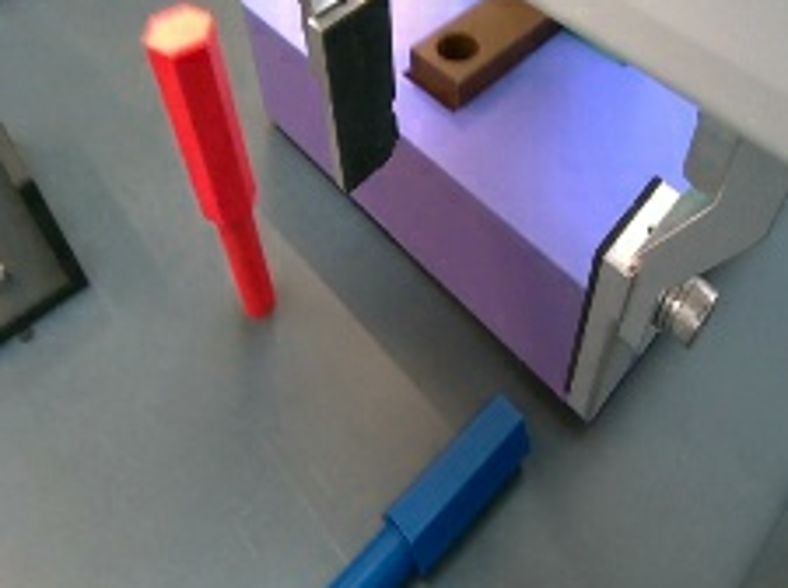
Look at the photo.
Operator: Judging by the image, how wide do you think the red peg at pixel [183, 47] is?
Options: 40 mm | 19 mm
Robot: 19 mm
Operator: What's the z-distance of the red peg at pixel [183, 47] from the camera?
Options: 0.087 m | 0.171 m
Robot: 0.171 m
